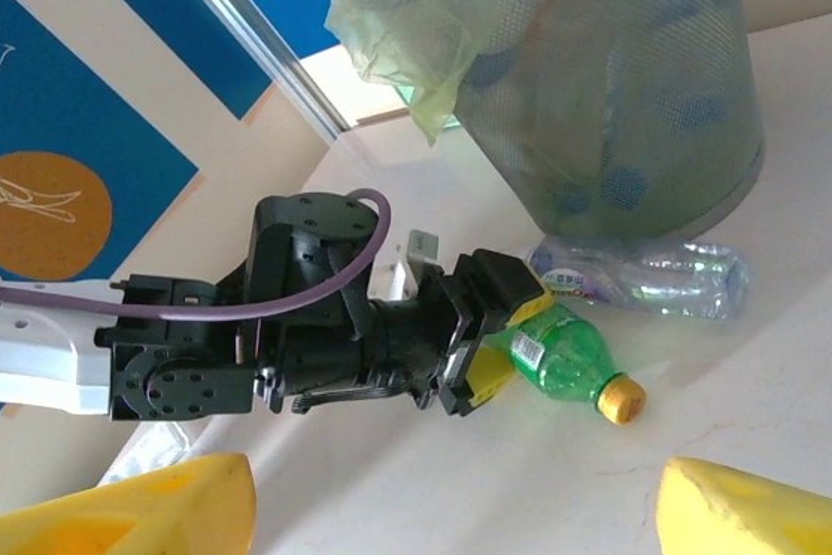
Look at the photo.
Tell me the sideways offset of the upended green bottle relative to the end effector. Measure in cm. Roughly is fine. right 7 centimeters
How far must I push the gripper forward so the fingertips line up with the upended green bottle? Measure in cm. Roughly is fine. 27 centimeters
